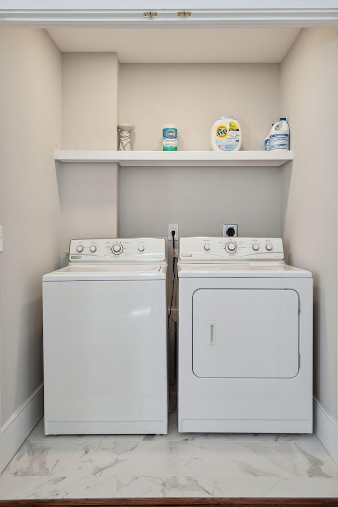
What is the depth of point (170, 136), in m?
2.475
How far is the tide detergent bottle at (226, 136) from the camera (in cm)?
248.6
